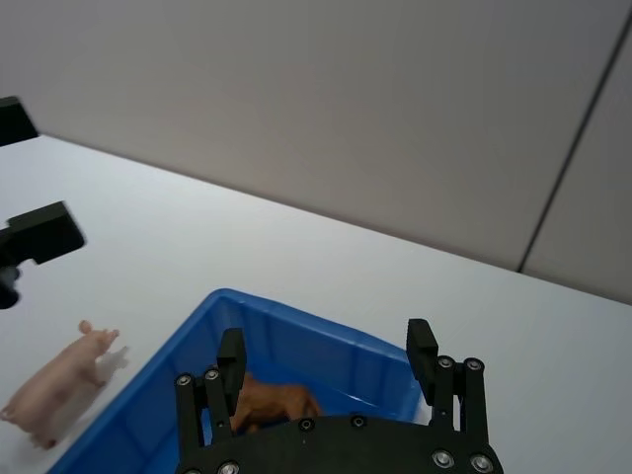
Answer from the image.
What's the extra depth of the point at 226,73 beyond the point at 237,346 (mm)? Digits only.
330
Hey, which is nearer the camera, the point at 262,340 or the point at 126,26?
point at 262,340
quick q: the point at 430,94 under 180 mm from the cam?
no
